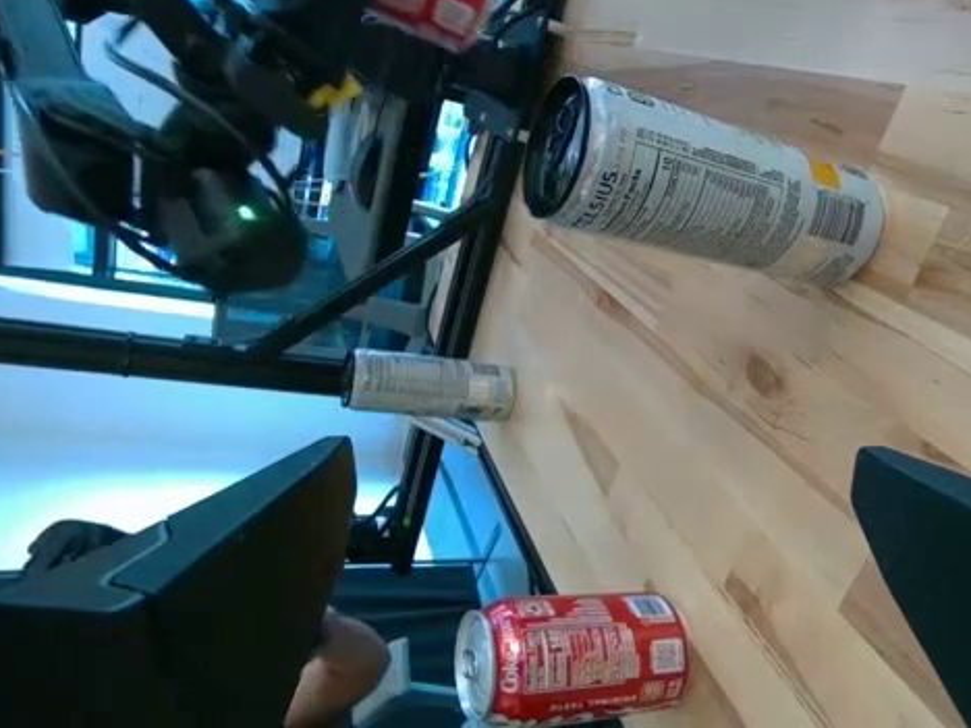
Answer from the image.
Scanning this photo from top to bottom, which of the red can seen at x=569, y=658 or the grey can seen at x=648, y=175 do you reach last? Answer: the red can
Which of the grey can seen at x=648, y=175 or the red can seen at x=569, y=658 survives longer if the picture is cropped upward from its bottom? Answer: the grey can
